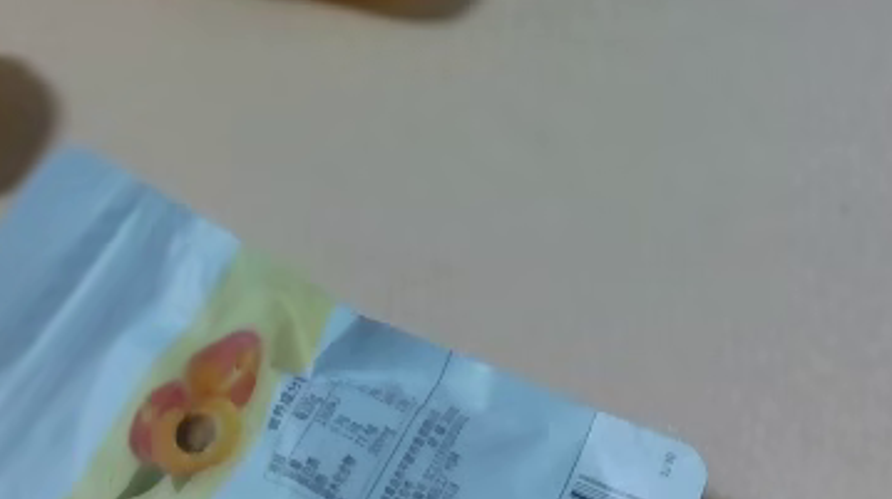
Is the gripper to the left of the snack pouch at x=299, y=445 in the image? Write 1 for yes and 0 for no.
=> 0
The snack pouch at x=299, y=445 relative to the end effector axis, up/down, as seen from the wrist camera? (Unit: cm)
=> Offset is 15.1 centimeters down.
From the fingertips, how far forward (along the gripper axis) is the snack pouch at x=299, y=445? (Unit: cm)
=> Roughly 19.8 centimeters ahead of the tips.
